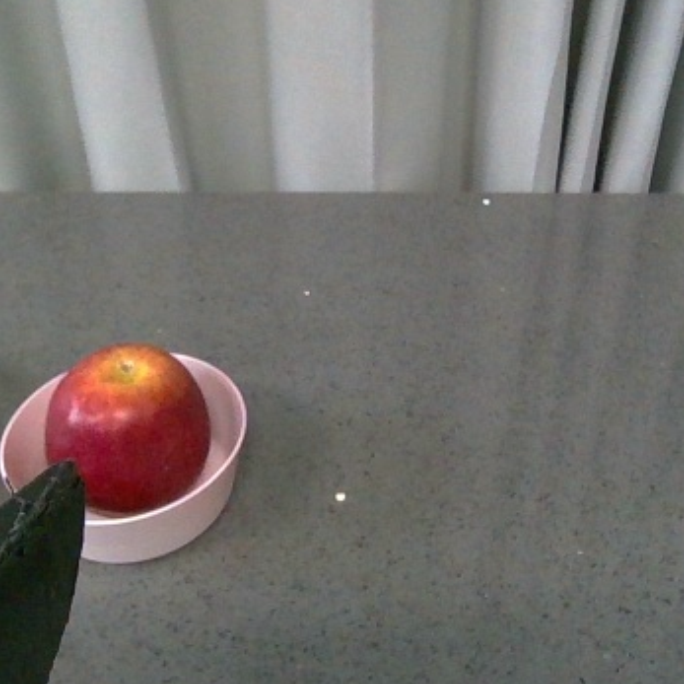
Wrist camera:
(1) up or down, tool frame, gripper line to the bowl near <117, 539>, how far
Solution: 197 millimetres down.
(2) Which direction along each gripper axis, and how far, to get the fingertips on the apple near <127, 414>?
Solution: 105 millimetres left, 146 millimetres down, 202 millimetres forward.
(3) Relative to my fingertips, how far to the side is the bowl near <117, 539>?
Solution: 110 millimetres left.
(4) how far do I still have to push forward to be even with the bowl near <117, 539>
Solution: Around 176 millimetres.
